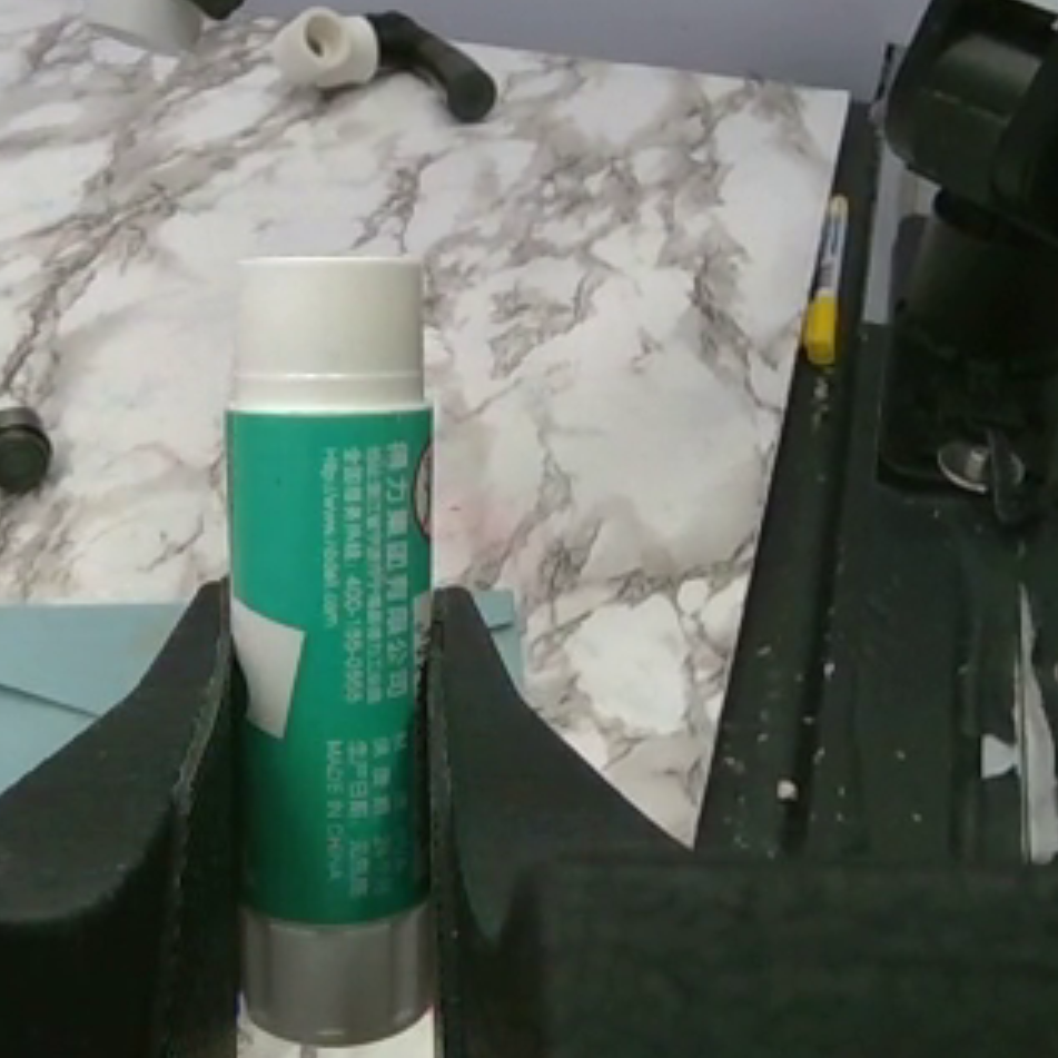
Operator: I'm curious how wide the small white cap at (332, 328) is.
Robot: approximately 0.7 inches
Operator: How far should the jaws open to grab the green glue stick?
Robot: approximately 0.7 inches
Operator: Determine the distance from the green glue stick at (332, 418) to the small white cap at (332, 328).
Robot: approximately 0.3 inches
